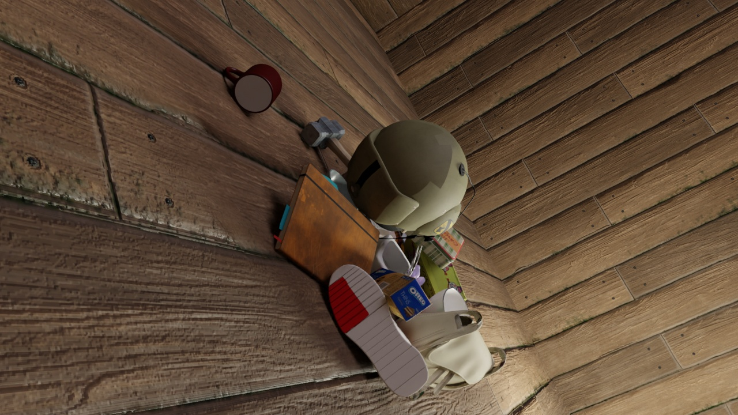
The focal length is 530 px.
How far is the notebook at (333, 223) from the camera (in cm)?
91.4
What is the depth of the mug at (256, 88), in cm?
97.5
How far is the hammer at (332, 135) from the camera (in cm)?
119.0
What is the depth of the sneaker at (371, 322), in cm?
90.4
